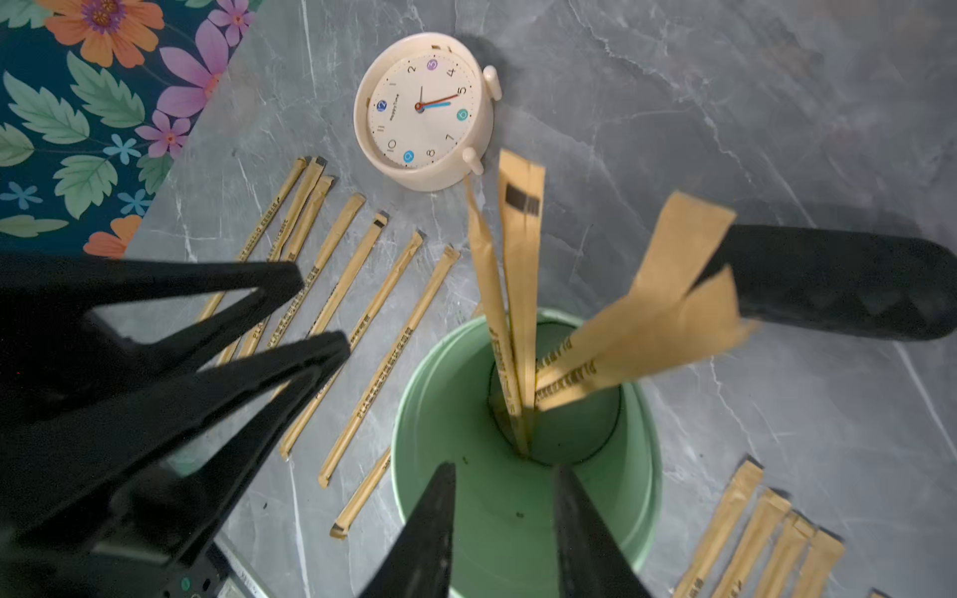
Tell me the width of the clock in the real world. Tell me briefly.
The real-world width of the clock is close to 129 millimetres.
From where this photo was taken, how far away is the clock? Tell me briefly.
The distance from the camera to the clock is 300 millimetres.
